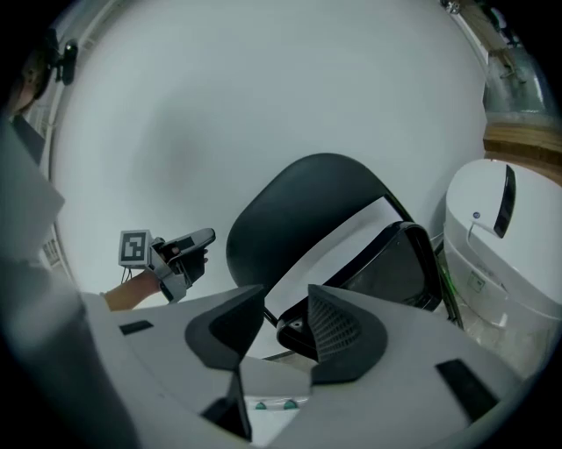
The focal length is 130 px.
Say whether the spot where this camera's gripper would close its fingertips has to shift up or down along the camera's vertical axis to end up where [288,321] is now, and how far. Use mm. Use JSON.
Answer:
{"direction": "down", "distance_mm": 169}

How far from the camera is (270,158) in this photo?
1.020 ft

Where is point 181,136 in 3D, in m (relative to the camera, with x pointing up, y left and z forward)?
(0.234, 0.271, 0.276)

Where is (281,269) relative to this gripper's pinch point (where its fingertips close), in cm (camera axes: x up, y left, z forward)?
(-6.8, -1.0, 21.3)

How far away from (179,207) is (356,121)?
0.560m

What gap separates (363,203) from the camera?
26.2 centimetres

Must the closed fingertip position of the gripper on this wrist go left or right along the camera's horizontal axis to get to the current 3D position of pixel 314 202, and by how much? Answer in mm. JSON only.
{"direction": "right", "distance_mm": 83}

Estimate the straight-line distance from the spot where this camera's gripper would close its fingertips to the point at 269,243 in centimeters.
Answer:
21.1

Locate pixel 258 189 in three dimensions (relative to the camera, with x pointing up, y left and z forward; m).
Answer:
(0.082, 0.056, 0.336)

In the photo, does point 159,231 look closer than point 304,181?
No

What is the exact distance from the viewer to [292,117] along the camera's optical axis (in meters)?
0.278

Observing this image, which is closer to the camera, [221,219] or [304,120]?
[304,120]

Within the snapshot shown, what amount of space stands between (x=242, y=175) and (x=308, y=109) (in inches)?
9.51

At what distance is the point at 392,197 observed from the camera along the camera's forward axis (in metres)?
0.251

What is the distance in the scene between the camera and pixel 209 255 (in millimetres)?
393

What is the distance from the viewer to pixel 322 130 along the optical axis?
0.949 ft

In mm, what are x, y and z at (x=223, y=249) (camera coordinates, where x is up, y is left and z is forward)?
(-87, 176, 387)

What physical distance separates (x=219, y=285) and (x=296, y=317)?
318 millimetres

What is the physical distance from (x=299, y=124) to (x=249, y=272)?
0.403 meters

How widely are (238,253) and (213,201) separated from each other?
0.523ft

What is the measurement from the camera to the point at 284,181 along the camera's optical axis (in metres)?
0.293

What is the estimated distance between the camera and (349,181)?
0.261 metres

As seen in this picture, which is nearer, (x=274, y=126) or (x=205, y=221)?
(x=274, y=126)

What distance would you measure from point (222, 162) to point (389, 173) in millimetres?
484

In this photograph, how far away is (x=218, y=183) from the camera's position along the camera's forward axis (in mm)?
326
